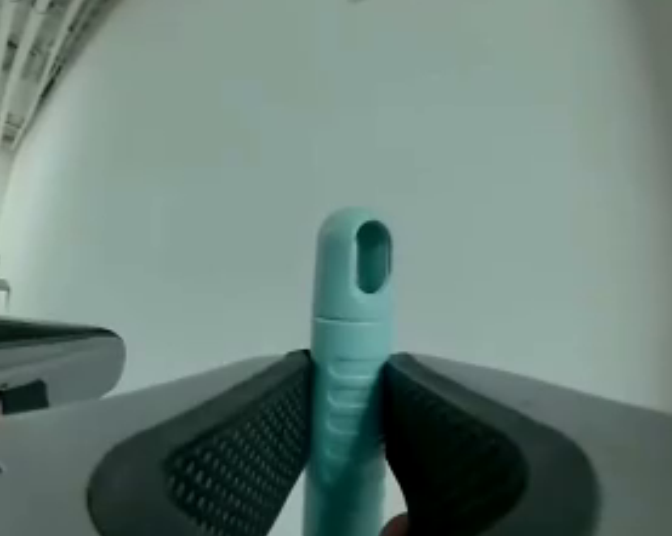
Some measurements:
1. Is the spot at (379, 204) nearer to the camera than the mop at pixel (350, 299), or the other way round? Tell me briefly.
It's the mop at pixel (350, 299).
2. Is the spot at (302, 263) or is the spot at (488, 66) the farther one from the camera? Tell me briefly.
The spot at (302, 263) is deeper.
3. Pick the farther one: the spot at (6, 73) or the spot at (146, 42). Tell me briefly.
It's the spot at (6, 73).
